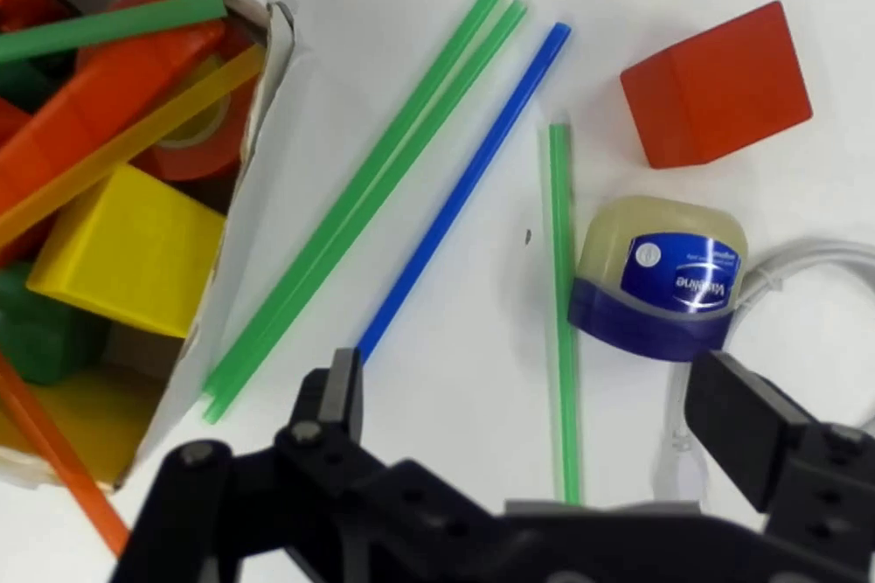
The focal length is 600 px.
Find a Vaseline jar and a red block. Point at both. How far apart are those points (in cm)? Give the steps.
Vaseline jar: pixel (663, 281), depth ≈ 26.0 cm
Red block: pixel (728, 87), depth ≈ 24.0 cm
Gap across the image ≈ 7.9 cm
Depth gap = 26.0 − 24.0 = 2.0 cm
Total distance = √(gap across the image² + depth gap²) = √(7.9² + 2.0²) = 8.1 cm
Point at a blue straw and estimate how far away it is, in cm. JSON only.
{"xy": [457, 202], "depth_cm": 29.1}
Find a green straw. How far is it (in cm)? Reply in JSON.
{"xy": [562, 377], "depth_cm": 31.0}
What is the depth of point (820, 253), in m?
0.303
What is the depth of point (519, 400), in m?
0.312
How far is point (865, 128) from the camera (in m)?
0.295
